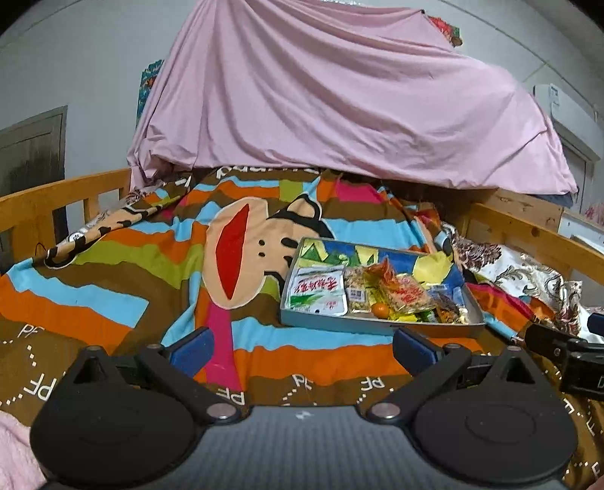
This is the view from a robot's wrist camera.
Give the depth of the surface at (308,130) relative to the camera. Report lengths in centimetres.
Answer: 79.3 centimetres.
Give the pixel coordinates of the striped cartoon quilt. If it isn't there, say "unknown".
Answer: (113,271)
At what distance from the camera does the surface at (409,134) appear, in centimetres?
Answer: It's 72.0 centimetres away.
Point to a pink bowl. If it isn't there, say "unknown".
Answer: unknown
